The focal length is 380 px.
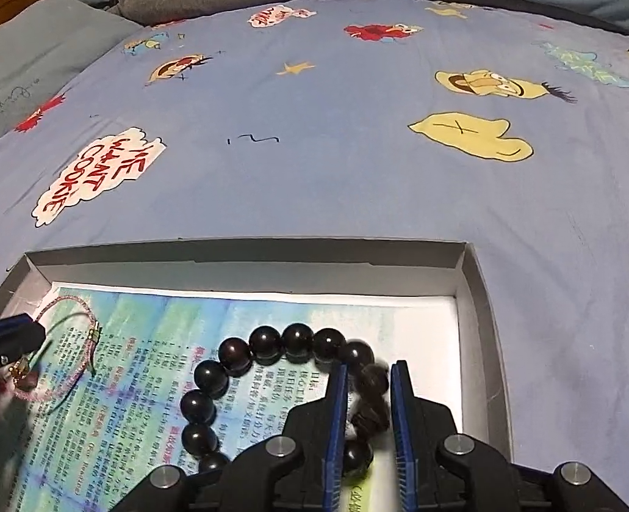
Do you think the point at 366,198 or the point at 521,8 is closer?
the point at 366,198

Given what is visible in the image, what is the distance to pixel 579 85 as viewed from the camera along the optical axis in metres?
0.346

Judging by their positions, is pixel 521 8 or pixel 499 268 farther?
pixel 521 8

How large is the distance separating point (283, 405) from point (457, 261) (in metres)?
0.094

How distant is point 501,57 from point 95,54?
94.1 cm

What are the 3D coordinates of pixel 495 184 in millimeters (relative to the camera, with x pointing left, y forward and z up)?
(-118, 224, 49)

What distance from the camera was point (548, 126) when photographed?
0.906ft

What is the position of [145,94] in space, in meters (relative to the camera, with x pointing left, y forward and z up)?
(0.257, 0.483, 0.241)

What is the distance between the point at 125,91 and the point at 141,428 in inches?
22.12

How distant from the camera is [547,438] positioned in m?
0.112

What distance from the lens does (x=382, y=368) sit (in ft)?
0.465

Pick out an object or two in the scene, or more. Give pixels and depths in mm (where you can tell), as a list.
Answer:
- blue cartoon-print bedcover (431, 187): 230 mm
- black bead bracelet (265, 341)
- grey pillow (4, 72)

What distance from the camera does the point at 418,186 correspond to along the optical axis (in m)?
0.233

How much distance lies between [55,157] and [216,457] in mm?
458

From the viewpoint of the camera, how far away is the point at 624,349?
0.418 feet

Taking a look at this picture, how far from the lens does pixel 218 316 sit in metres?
0.184

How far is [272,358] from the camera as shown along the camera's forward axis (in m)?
0.160

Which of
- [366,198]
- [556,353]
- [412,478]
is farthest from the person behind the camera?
[366,198]
